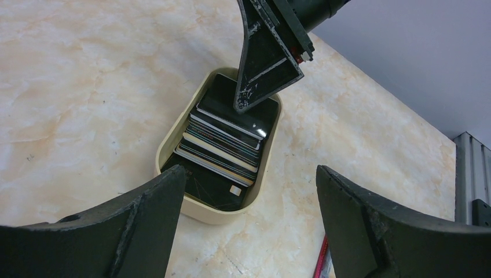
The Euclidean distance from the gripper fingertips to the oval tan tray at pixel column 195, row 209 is 91 millimetres.
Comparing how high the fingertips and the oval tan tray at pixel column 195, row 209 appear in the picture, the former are higher.
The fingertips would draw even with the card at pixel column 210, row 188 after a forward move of 41 millimetres.
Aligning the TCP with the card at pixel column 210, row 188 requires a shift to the left.
